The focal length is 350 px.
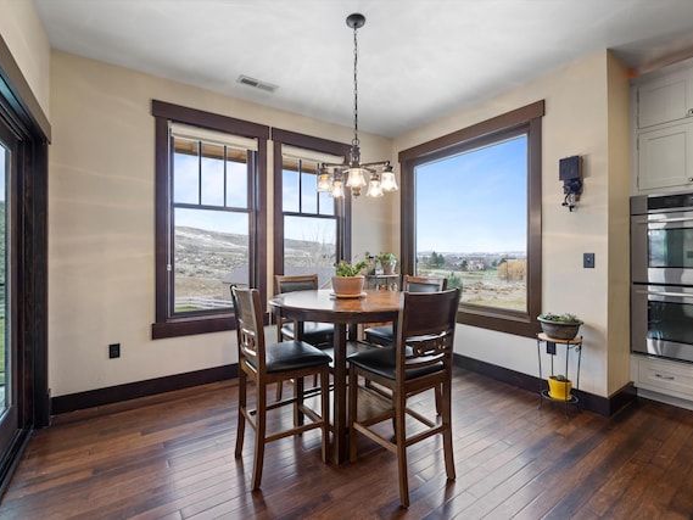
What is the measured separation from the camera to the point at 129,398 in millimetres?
2830

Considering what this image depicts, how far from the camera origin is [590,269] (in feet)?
9.04

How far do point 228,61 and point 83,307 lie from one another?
225cm

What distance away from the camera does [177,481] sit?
6.04ft

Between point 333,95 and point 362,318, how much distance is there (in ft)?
8.06

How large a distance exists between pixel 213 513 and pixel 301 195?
3008 millimetres

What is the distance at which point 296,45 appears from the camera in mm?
2581

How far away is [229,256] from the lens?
3.46m

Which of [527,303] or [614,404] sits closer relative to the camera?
[614,404]

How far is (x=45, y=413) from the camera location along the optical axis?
2387 millimetres

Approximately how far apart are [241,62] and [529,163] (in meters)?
2.64

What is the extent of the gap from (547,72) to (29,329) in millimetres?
4429

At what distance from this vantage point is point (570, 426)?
2.47 meters

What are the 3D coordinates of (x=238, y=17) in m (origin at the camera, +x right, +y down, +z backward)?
(-0.71, -1.60, -2.28)

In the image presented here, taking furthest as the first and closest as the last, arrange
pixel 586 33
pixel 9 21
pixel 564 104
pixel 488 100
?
pixel 488 100 → pixel 564 104 → pixel 586 33 → pixel 9 21

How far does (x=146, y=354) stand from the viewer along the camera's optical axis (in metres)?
2.93

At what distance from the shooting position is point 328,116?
3.87 metres

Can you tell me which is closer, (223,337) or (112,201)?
(112,201)

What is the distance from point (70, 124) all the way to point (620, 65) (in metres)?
4.33

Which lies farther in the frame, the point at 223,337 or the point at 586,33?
the point at 223,337

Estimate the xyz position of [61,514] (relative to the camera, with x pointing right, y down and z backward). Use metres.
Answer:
(-1.32, 1.18, -1.59)

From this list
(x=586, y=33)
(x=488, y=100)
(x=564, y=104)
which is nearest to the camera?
(x=586, y=33)

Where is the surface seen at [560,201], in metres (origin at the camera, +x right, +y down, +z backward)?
(1.79, -0.49, -2.94)
